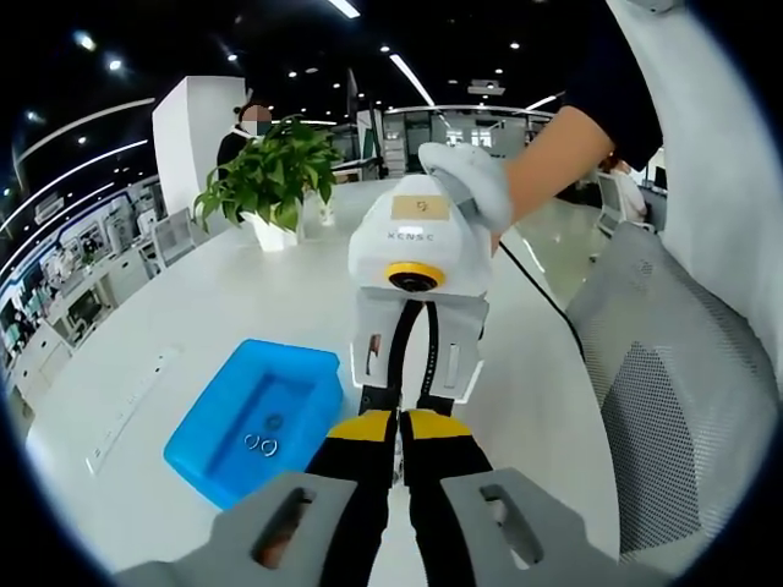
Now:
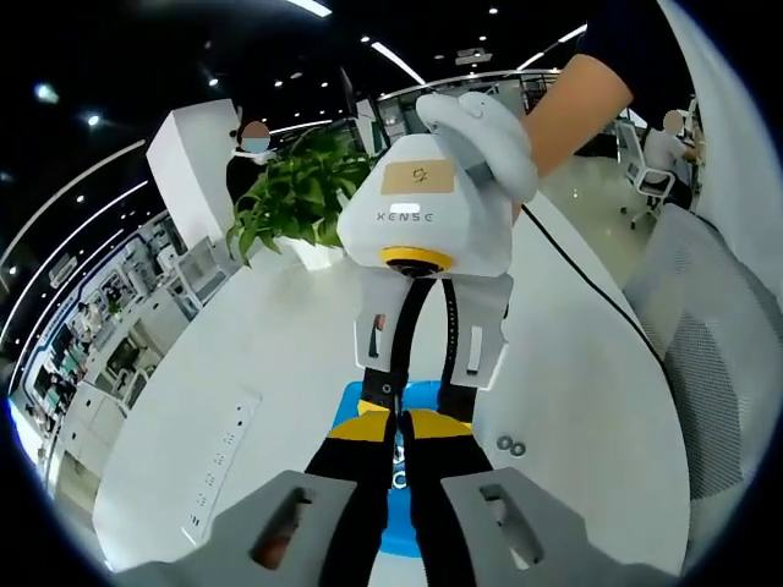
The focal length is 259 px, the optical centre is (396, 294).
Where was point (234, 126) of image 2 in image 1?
[239, 104]
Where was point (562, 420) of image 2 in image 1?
hidden
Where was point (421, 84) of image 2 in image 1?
[430, 106]
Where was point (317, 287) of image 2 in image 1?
[268, 268]
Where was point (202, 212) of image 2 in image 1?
[190, 184]
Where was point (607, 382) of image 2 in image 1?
[522, 397]
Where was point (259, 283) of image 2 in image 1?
[217, 255]
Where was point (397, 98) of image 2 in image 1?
[403, 114]
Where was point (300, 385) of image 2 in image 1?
[216, 345]
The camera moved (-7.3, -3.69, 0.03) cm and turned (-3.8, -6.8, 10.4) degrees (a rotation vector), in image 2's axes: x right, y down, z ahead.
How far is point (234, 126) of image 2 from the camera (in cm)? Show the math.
Same point in image 1: (239, 104)
Lens distortion: too large to triangulate
Depth by eye ~ 237.8 cm
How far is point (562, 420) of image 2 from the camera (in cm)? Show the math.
Same point in image 1: hidden, so can't triangulate
Depth by eye ~ 20.0 cm
